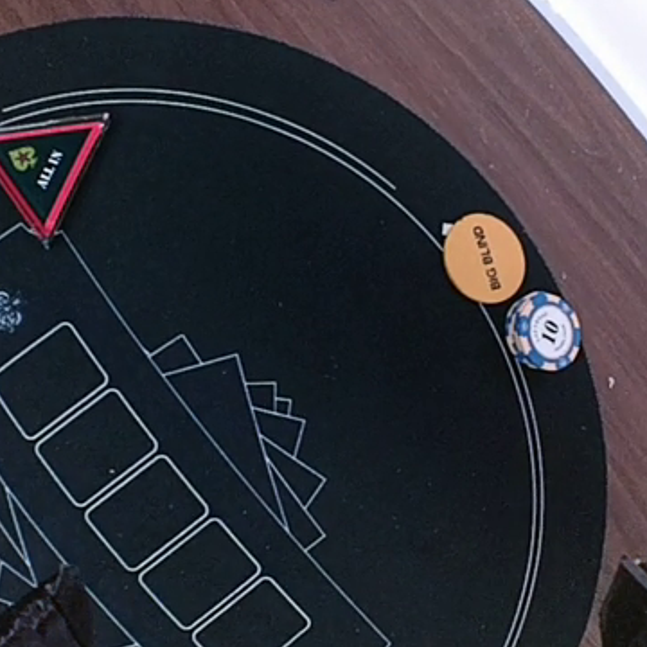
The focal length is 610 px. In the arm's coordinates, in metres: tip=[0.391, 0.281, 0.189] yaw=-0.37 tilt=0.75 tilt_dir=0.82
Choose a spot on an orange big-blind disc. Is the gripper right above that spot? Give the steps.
Orange big-blind disc: at (484, 256)
Spot straight below the gripper: (224, 515)
Offset right in the picture ≈ 0.131 m
Offset up in the picture ≈ 0.126 m
Picture right, in the arm's axes = (cos(yaw), sin(yaw)) = (cos(-0.37), sin(-0.37)) = (0.932, -0.362)
Picture up, in the arm's axes = (-sin(yaw), cos(yaw)) = (0.362, 0.932)
Move = offset right × picture right + offset up × picture up = 0.131 × (0.932, -0.362) + 0.126 × (0.362, 0.932) = (0.168, 0.070) m
Goal = tip + move = (0.391, 0.281) + (0.168, 0.070) = (0.559, 0.351) m
Length of the move = √(0.168² + 0.070²) = 0.182 m
Lined up (within 0.02 m)? 0.182 ≥ 0.02, so no
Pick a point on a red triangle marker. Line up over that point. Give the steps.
Red triangle marker: at (38, 169)
Spot straight below the gripper: (224, 515)
Offset right in the picture ≈ -0.093 m
Offset up in the picture ≈ 0.149 m
Picture right, in the arm's axes = (cos(yaw), sin(yaw)) = (cos(-0.37), sin(-0.37)) = (0.932, -0.362)
Picture up, in the arm's axes = (-sin(yaw), cos(yaw)) = (0.362, 0.932)
Move = offset right × picture right + offset up × picture up = -0.093 × (0.932, -0.362) + 0.149 × (0.362, 0.932) = (-0.033, 0.173) m
Goal = tip + move = (0.391, 0.281) + (-0.033, 0.173) = (0.358, 0.454) m
Length of the move = √((-0.033)² + 0.173²) = 0.176 m
Lined up before moving (within 0.02 m)? 0.176 ≥ 0.02, so no
